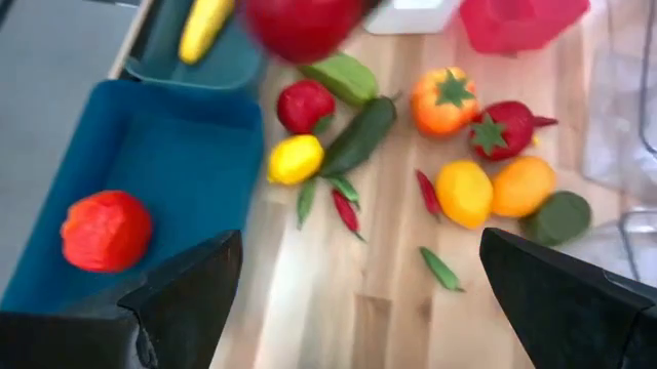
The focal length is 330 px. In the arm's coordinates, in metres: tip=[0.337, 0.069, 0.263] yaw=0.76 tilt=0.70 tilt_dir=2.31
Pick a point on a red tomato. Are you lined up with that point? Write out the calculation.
Red tomato: at (106, 232)
Going straight down, the gripper lands at: (337, 291)
Offset right in the picture ≈ -0.216 m
Offset up in the picture ≈ 0.048 m
Picture right, in the arm's axes = (cos(yaw), sin(yaw)) = (cos(0.76), sin(0.76)) = (0.725, 0.689)
Picture up, in the arm's axes = (-sin(yaw), cos(yaw)) = (-0.689, 0.725)
Move = offset right · picture right + offset up · picture up = -0.216 · (0.725, 0.689) + 0.048 · (-0.689, 0.725) = (-0.190, -0.114) m
Target = tip + move = (0.337, 0.069) + (-0.190, -0.114) = (0.147, -0.045) m
Distance to move = √((-0.190)² + (-0.114)²) = 0.222 m
Lined up (within 0.02 m)? 0.222 ≥ 0.02, so no
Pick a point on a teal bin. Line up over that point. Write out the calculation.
Teal bin: at (229, 71)
Going straight down, the gripper lands at: (337, 291)
Offset right in the picture ≈ -0.141 m
Offset up in the picture ≈ 0.276 m
Picture right, in the arm's axes = (cos(yaw), sin(yaw)) = (cos(0.76), sin(0.76)) = (0.725, 0.689)
Picture up, in the arm's axes = (-sin(yaw), cos(yaw)) = (-0.689, 0.725)
Move = offset right · picture right + offset up · picture up = -0.141 · (0.725, 0.689) + 0.276 · (-0.689, 0.725) = (-0.292, 0.103) m
Target = tip + move = (0.337, 0.069) + (-0.292, 0.103) = (0.045, 0.172) m
Distance to move = √((-0.292)² + 0.103²) = 0.310 m
Lined up before the move (within 0.02 m)? 0.310 ≥ 0.02, so no
